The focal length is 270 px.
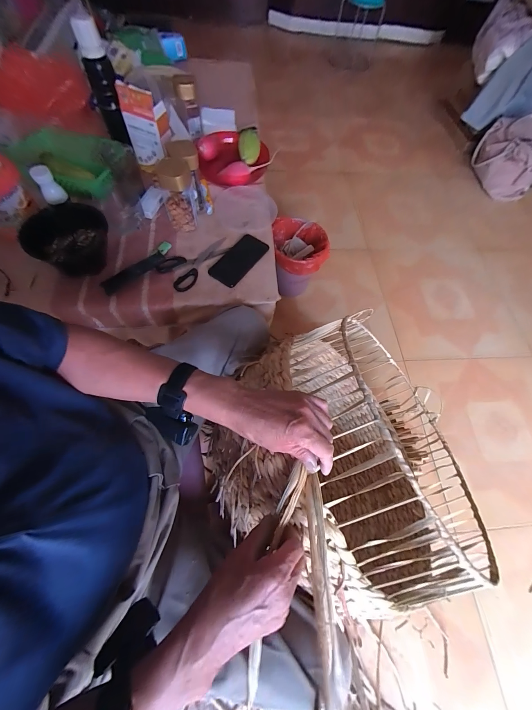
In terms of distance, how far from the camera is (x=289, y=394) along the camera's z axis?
0.36 meters

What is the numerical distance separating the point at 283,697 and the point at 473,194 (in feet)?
6.89

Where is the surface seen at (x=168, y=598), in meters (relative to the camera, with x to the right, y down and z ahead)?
(-0.136, 0.341, 0.372)

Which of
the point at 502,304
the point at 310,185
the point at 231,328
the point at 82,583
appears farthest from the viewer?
the point at 310,185

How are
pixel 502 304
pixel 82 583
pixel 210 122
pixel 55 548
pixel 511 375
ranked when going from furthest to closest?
pixel 502 304 > pixel 511 375 > pixel 210 122 > pixel 82 583 > pixel 55 548

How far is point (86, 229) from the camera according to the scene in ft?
2.00

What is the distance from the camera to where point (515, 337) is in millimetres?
1141

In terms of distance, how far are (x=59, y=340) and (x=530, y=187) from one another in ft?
7.44

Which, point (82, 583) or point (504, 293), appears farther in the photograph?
point (504, 293)

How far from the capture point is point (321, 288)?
1.21m

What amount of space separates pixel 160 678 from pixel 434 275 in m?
1.48

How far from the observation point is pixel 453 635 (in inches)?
30.32

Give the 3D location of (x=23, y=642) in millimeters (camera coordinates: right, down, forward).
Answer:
(-199, 237, 219)

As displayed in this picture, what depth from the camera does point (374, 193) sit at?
1.42m

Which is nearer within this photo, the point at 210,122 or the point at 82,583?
the point at 82,583

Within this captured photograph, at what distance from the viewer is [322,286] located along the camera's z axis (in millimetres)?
1218

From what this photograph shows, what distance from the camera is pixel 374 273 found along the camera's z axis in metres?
1.24

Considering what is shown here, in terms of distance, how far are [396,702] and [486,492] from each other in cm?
63.8

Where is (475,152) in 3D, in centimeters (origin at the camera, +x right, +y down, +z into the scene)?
(119.1, -115.2, 151.3)

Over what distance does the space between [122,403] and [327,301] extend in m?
0.94

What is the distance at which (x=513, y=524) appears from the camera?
2.796 ft

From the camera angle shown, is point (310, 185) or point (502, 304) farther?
point (310, 185)

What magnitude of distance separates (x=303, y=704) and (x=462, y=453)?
0.91 metres
